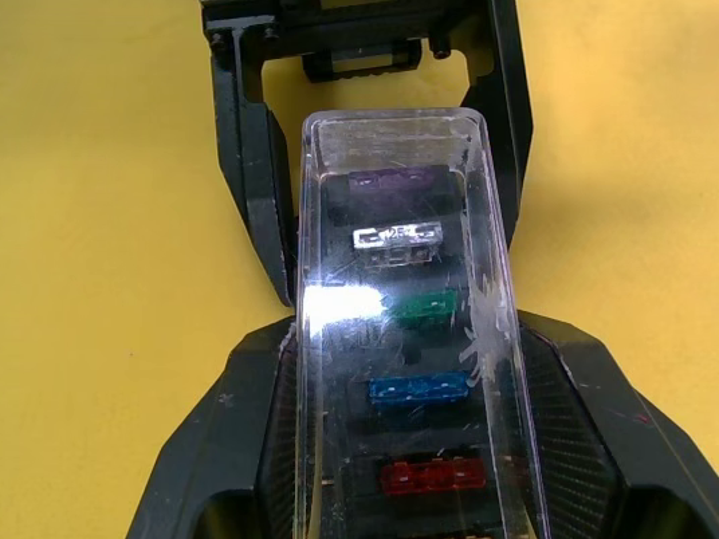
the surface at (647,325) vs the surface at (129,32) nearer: surface at (647,325)
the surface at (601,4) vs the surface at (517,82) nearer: surface at (517,82)
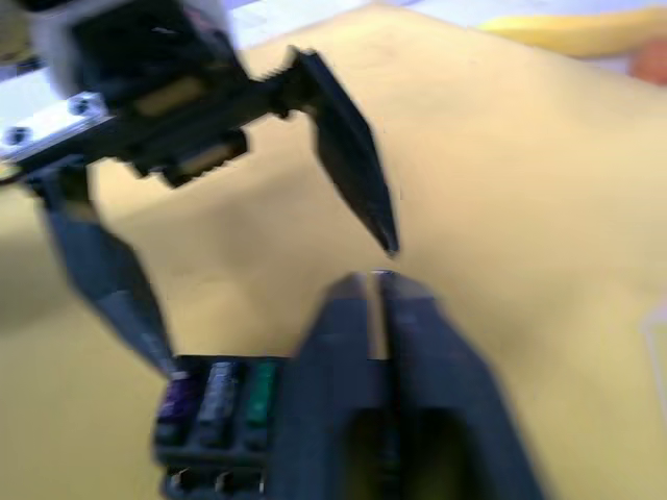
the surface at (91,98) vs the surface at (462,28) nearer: surface at (91,98)
